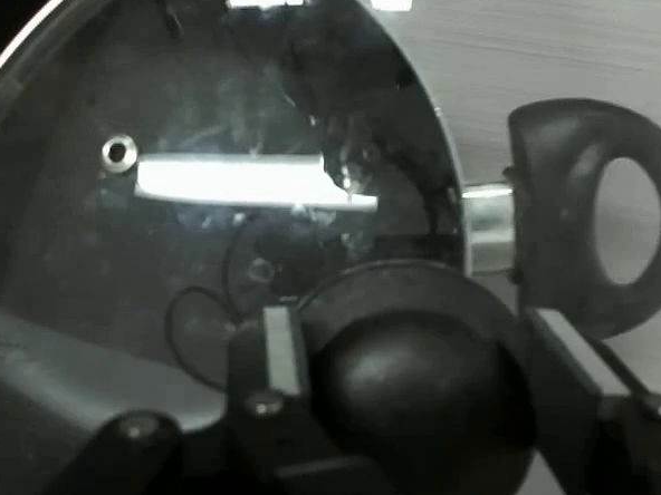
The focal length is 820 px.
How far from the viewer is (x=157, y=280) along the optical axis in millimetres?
194

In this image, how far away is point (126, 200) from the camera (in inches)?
7.57

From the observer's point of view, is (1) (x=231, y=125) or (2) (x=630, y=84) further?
(2) (x=630, y=84)

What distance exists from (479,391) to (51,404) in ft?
0.362

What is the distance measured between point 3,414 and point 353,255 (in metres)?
0.097

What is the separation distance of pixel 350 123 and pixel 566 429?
0.279 ft

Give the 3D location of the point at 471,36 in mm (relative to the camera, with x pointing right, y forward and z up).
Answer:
(60, 363, 91)

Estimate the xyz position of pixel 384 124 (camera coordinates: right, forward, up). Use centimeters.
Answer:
(1.2, 19.5, 2.9)

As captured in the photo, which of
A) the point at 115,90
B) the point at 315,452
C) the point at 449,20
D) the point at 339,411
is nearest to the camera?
the point at 315,452

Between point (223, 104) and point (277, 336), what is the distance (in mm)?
65

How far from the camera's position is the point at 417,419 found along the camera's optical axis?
0.145 metres

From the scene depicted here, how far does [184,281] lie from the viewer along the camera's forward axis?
194 millimetres

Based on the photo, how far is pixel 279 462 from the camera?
11.0 cm

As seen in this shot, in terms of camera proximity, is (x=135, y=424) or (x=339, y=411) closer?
(x=135, y=424)

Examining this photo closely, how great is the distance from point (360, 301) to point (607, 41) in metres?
0.254

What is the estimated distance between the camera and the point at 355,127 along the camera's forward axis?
7.63 inches

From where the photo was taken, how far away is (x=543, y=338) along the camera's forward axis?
0.160m

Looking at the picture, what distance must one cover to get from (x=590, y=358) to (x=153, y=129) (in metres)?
0.108

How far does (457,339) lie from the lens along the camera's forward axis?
0.502ft

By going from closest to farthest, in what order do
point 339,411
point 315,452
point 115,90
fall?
point 315,452 → point 339,411 → point 115,90

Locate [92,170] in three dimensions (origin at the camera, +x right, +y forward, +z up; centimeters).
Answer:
(-5.7, 19.2, 1.9)

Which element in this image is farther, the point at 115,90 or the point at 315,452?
the point at 115,90

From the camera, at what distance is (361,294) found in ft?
0.532
